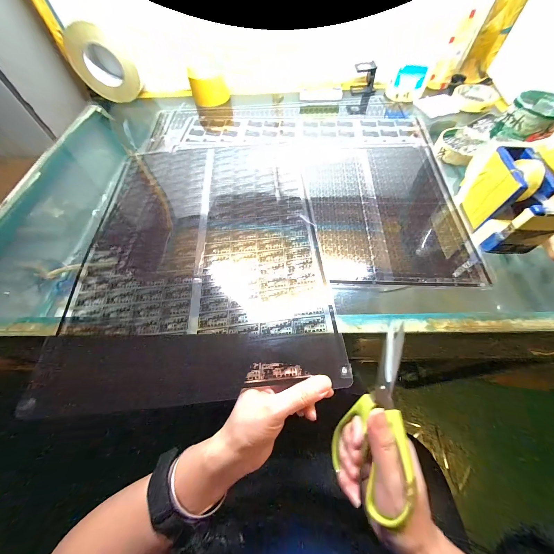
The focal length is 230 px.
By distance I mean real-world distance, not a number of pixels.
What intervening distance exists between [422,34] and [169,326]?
2.578 ft

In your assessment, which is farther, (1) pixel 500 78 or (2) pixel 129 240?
(1) pixel 500 78

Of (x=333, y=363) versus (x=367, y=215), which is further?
(x=367, y=215)

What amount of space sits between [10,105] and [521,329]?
1.328m

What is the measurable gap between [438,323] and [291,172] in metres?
0.326

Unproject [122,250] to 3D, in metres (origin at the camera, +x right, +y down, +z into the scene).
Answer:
(-0.224, -0.039, 0.338)

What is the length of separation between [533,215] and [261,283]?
313mm

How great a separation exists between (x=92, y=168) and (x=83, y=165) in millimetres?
33

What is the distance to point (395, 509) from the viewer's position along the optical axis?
0.603ft

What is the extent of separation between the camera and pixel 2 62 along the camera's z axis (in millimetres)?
607

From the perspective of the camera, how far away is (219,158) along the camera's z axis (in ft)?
1.454

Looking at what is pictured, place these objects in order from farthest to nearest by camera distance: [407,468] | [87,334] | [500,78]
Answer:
1. [500,78]
2. [87,334]
3. [407,468]

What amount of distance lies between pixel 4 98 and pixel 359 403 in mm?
1213

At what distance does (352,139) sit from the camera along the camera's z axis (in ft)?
1.517

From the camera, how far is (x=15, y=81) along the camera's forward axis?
0.645 metres

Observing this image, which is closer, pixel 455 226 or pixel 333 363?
pixel 333 363

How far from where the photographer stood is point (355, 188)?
0.390 metres

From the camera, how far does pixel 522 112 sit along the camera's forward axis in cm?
30.2

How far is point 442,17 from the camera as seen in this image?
492 millimetres

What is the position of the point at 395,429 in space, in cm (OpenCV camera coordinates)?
(10.1, 13.1, 20.0)

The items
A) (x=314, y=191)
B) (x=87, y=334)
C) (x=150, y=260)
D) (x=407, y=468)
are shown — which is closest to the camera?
(x=407, y=468)

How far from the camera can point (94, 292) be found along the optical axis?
306 mm

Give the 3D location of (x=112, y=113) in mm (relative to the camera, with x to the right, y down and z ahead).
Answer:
(-436, -434, 618)
